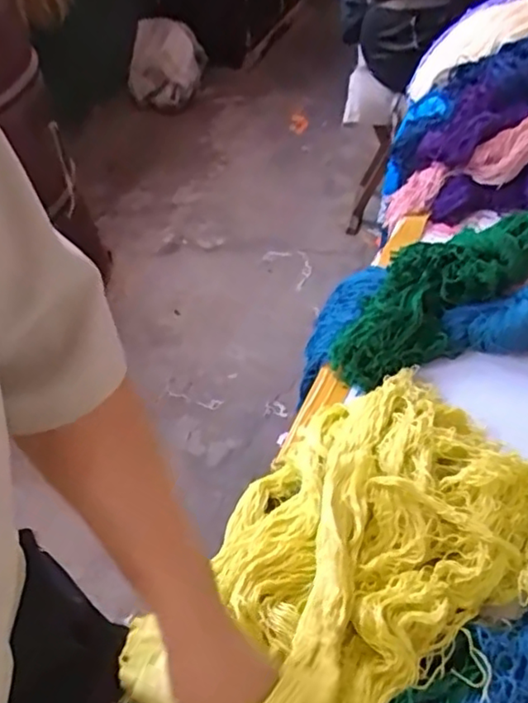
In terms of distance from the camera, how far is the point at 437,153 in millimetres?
1049

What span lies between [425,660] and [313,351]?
43.3 centimetres

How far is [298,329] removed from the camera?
181.0 cm

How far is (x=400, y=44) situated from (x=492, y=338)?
1254 mm

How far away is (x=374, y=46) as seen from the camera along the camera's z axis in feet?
6.126

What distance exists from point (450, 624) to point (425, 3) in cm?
171.8

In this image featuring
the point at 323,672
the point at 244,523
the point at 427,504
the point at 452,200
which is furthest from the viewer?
the point at 452,200

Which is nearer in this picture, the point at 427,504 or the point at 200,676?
the point at 200,676

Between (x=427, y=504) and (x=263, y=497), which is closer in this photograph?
(x=427, y=504)

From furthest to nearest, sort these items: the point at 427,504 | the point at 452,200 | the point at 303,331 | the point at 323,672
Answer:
the point at 303,331
the point at 452,200
the point at 427,504
the point at 323,672

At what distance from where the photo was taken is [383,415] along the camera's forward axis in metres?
0.634

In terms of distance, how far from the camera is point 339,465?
595 mm

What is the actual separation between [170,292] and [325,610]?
165.6 centimetres

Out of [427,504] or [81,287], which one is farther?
[427,504]

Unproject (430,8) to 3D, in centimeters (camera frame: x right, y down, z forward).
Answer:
(42.4, -83.5, 180.6)

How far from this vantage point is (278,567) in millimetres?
521

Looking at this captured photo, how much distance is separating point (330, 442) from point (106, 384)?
0.299 metres

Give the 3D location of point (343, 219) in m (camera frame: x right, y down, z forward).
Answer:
(0.269, -0.416, 2.250)

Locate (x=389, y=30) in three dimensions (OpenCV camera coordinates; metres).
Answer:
(0.326, -0.793, 1.825)

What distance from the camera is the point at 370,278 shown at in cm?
86.3

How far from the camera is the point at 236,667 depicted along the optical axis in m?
0.357

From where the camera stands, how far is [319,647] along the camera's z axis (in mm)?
424

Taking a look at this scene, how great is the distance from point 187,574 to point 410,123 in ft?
3.197
